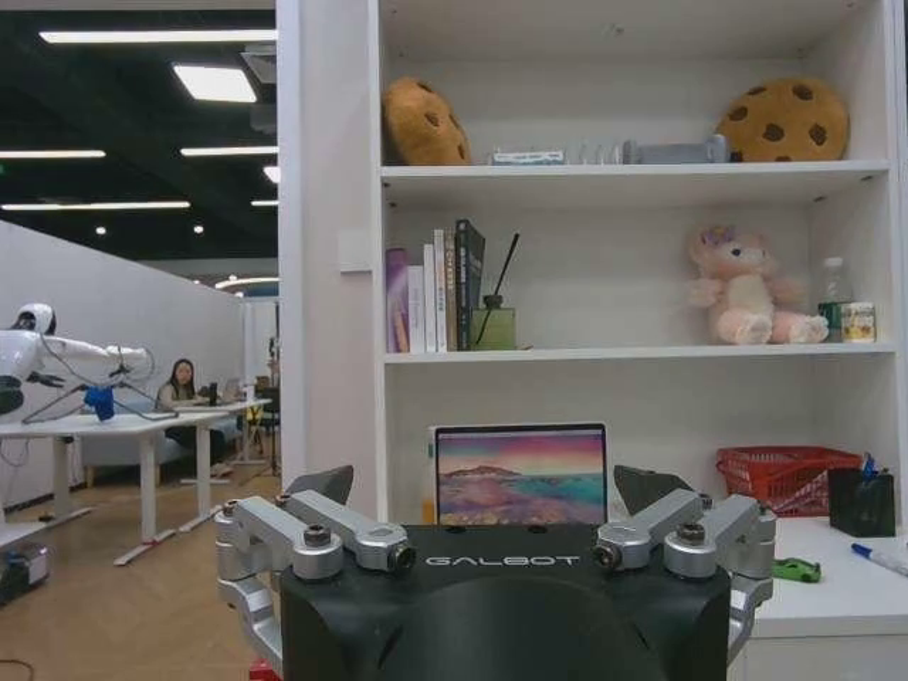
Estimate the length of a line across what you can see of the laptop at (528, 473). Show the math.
Actual size ≈ 29.3 cm
Opposite edges: (436, 473), (605, 473)
Size in the image = 605 - 436 = 169 px
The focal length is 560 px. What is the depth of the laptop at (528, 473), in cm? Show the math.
Depth = focal length · actual size / size in the image = 560 · 29.3 / 169 = 97.1 cm
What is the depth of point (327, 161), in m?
1.28
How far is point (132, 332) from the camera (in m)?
5.07
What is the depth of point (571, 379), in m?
1.27
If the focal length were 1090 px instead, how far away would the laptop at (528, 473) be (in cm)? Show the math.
Depth = focal length · actual size / size in the image = 1090 · 29.3 / 169 = 189.0 cm
